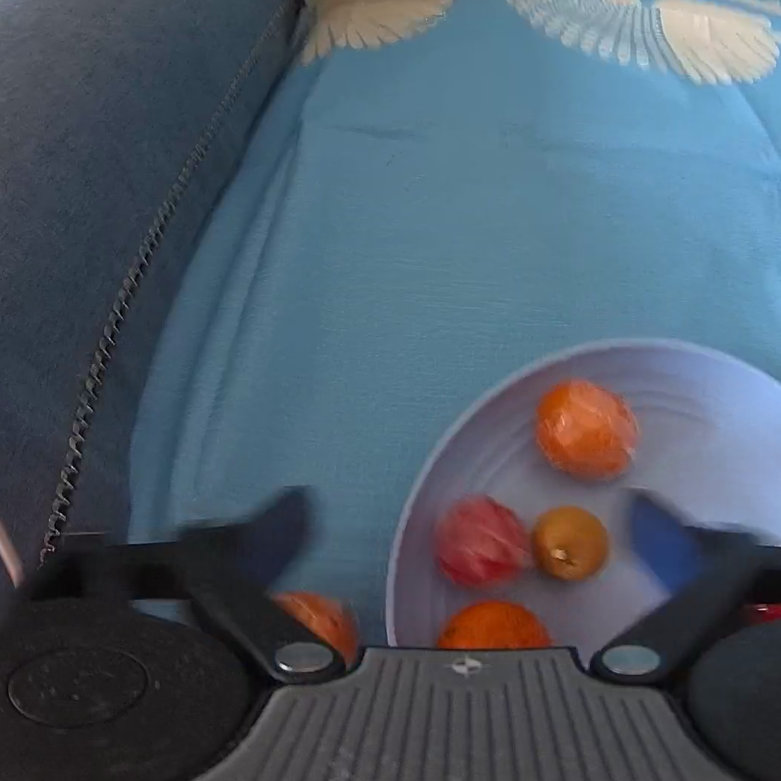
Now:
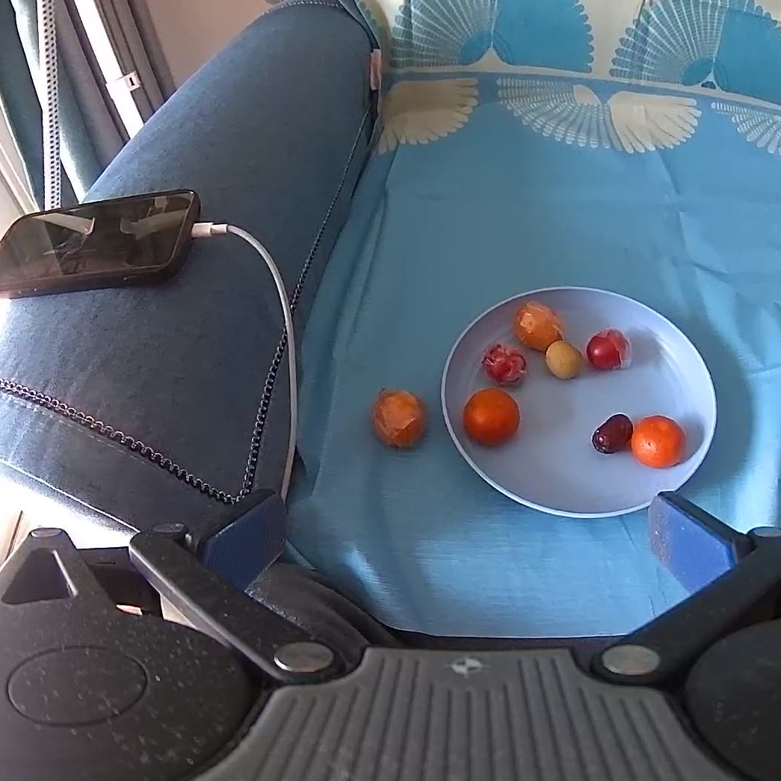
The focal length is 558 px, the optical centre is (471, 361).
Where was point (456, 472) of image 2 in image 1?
hidden
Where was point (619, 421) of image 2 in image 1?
hidden
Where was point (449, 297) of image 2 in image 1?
[403, 344]
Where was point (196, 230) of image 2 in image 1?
out of view
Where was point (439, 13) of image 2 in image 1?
out of view
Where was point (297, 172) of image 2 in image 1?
[114, 99]
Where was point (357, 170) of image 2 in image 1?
[260, 87]
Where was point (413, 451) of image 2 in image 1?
hidden
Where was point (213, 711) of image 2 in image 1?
on the gripper
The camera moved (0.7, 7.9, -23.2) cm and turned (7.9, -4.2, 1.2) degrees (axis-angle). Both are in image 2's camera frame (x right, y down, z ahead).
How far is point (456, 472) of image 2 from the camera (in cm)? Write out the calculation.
Same point in image 1: hidden, so can't triangulate
Estimated depth ~ 37.1 cm
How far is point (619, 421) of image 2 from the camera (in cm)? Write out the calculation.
Same point in image 1: hidden, so can't triangulate
Estimated depth ~ 36.8 cm
